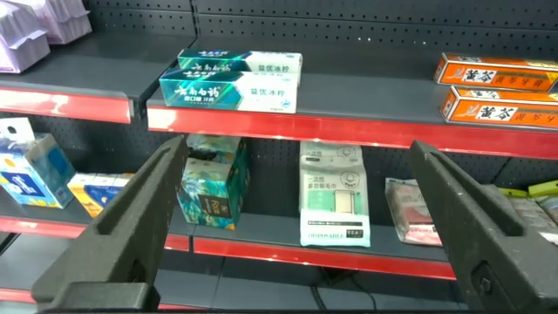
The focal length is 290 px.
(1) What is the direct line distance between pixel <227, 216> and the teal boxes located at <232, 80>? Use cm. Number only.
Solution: 37.7
